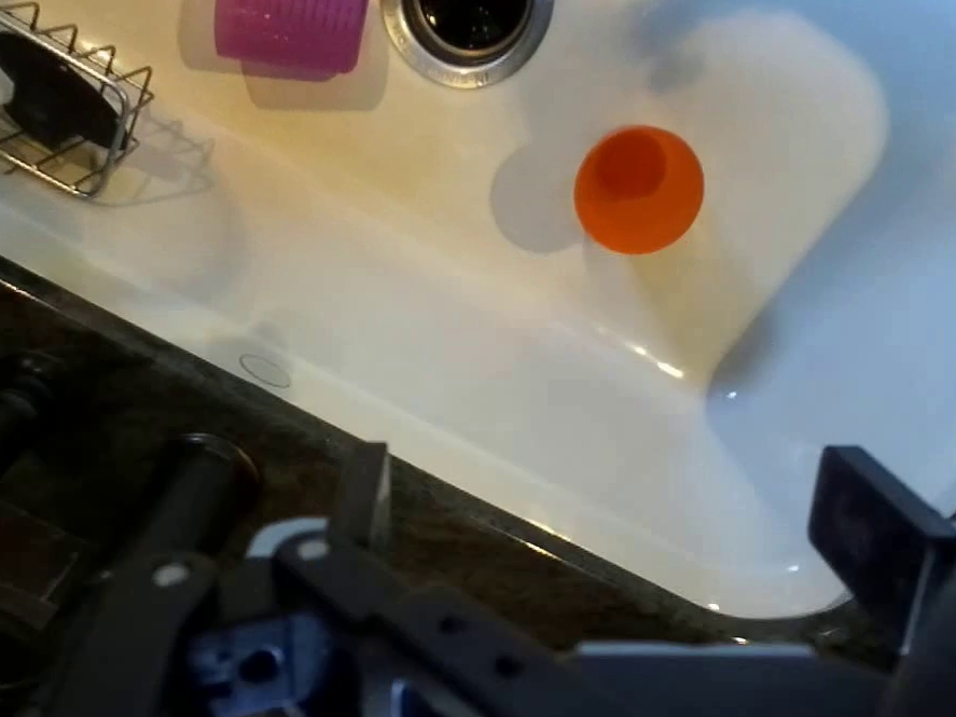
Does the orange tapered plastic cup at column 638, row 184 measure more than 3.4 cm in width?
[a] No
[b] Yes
b
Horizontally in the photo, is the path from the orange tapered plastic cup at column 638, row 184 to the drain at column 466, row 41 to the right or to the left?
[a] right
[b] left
b
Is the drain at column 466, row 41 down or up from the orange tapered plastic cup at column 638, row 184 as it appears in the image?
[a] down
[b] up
b
